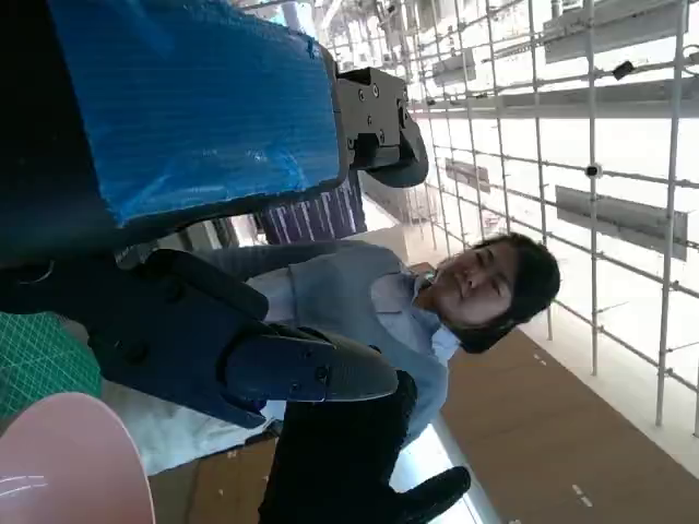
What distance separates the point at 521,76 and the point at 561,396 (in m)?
2.287

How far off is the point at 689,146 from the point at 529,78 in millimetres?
1292

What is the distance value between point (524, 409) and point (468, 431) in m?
0.401

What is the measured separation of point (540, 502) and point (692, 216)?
1703 millimetres

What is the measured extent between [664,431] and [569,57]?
2314 mm

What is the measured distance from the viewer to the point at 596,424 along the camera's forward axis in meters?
2.539

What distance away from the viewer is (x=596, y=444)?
95.46 inches

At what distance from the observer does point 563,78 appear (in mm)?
2750

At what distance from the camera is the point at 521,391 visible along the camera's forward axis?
2.871 meters

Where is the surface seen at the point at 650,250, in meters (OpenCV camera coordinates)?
(1.818, -0.086, 2.551)

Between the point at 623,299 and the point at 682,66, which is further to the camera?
the point at 623,299

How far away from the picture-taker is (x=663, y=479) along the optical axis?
7.183 ft

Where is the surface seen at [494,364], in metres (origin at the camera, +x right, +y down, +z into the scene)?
(1.077, 0.732, 3.150)

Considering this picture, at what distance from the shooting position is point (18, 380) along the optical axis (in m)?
0.373

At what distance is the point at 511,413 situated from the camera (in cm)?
272.1

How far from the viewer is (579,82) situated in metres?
2.644

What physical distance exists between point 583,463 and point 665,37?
221.5 centimetres

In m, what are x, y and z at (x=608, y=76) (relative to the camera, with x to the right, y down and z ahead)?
(1.489, -1.074, 2.421)

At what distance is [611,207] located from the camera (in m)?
2.745

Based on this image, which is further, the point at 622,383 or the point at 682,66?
the point at 622,383

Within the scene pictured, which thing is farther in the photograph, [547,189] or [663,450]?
[547,189]
